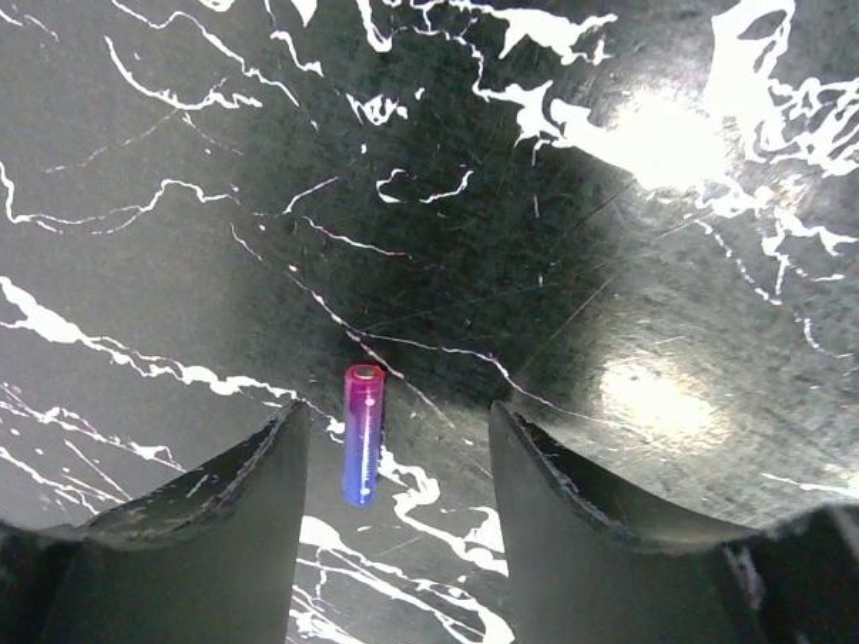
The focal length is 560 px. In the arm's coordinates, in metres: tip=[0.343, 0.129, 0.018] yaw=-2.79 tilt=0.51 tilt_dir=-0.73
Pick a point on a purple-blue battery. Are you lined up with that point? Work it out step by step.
Purple-blue battery: at (362, 435)
Spot straight below the gripper: (411, 402)
Gap right in the image ≈ -0.011 m
Gap up in the image ≈ -0.008 m
Image right, in the arm's axes = (cos(yaw), sin(yaw)) = (cos(-2.79), sin(-2.79)) = (-0.939, -0.344)
Image up, in the arm's axes = (-sin(yaw), cos(yaw)) = (0.344, -0.939)
Move = gap right × image right + gap up × image up = -0.011 × (-0.939, -0.344) + (-0.008) × (0.344, -0.939) = (0.008, 0.011) m
Target = tip + move = (0.343, 0.129) + (0.008, 0.011) = (0.351, 0.140) m
Distance to move = √(0.008² + 0.011²) = 0.014 m
Lined up (within 0.02 m)? 0.014 < 0.02, so yes
